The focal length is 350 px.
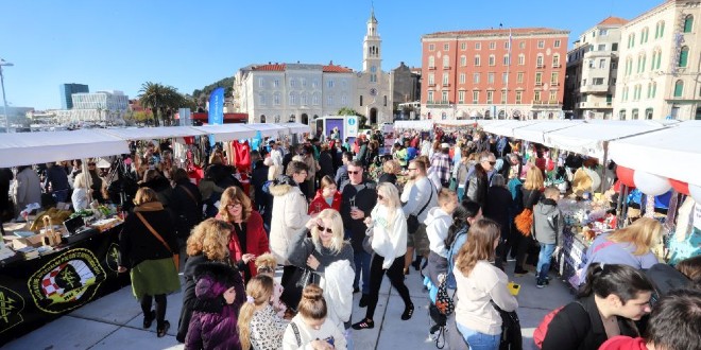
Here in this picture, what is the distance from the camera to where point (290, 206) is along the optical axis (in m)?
3.85

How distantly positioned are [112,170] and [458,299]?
1016 cm

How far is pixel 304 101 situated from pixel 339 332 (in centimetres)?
5736

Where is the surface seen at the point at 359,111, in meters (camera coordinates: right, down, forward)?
(1.55, -10.86, 59.59)

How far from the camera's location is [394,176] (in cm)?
524

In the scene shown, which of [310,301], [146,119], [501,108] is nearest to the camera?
[310,301]

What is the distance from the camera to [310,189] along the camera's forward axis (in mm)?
8094

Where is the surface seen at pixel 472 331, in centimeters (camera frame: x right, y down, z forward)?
(90, 116, 257)

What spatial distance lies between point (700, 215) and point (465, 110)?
5561 cm

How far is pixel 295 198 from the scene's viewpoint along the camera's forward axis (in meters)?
3.87

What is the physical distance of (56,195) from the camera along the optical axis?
784 centimetres

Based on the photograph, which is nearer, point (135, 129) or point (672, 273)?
point (672, 273)

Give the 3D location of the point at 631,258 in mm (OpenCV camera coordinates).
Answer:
(2403, 713, 2967)

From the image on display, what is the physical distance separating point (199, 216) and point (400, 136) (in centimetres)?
1775

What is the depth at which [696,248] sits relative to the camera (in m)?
3.57

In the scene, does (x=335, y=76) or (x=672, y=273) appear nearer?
(x=672, y=273)

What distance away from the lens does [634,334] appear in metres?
2.00

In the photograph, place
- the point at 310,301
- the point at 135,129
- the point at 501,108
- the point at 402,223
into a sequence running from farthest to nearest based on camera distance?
the point at 501,108, the point at 135,129, the point at 402,223, the point at 310,301

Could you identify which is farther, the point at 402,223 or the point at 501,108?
the point at 501,108

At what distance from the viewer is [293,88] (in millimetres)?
57281

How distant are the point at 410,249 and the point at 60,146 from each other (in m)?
5.64

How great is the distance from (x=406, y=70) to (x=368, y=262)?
6928cm

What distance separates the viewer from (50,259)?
4094 mm
